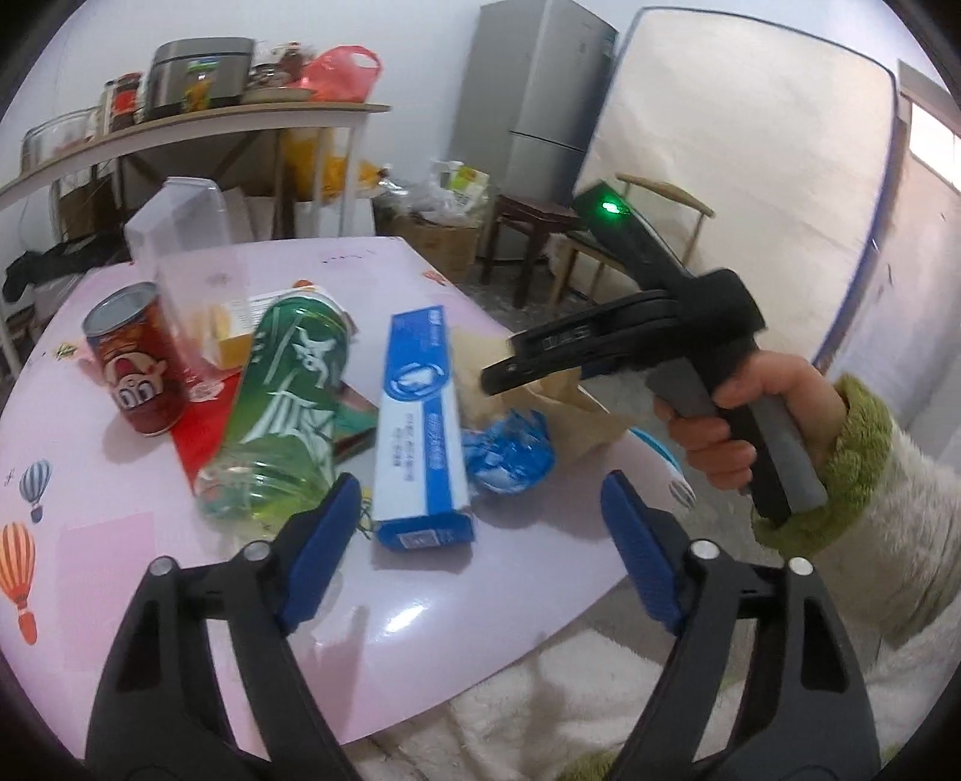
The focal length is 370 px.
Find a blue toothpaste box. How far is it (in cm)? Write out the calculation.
Pixel: (418, 421)
Edges: (377, 433), (459, 423)
Size in the image = √((459 - 377)² + (433 - 423)²) = 83 px
Real size ≈ 4.6 cm
Depth = focal length × real size / size in the image = 370 × 4.6 / 83 = 20.5 cm
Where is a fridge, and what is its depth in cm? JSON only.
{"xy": [540, 108], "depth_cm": 148.6}
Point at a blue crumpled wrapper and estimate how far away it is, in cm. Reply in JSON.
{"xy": [507, 450], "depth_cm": 20.0}
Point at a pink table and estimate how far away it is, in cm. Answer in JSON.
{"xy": [409, 613], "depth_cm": 15.1}
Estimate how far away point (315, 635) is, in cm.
12.8
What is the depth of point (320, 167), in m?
1.076
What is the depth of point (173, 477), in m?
0.167
